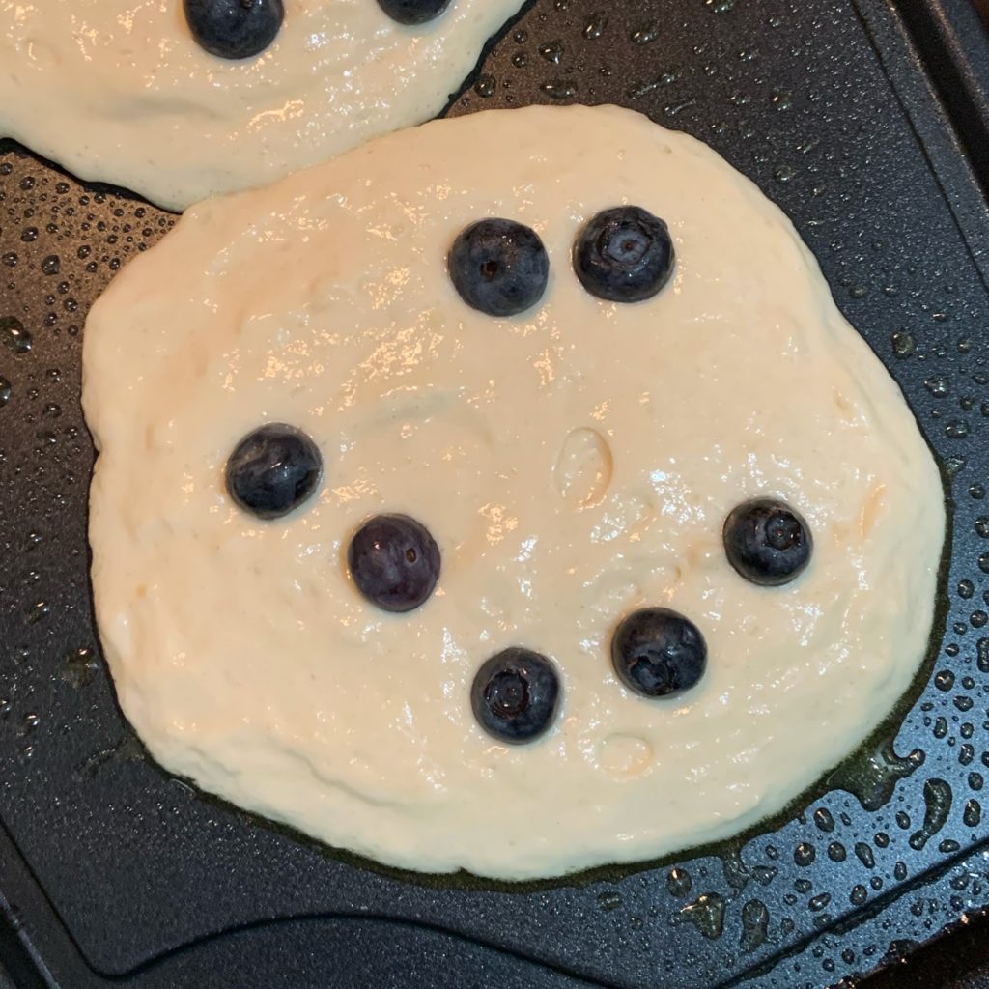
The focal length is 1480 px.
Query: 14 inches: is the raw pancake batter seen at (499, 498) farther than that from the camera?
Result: No.
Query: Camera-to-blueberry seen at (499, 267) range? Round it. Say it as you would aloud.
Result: Nine inches.
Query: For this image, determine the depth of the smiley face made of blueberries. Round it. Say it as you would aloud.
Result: Nine inches.
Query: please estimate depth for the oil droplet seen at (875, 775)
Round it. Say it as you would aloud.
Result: Ten inches.
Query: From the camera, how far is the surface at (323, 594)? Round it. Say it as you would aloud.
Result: Nine inches.
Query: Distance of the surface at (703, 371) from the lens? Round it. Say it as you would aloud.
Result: Nine inches.
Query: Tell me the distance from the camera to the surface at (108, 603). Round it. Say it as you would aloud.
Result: Nine inches.
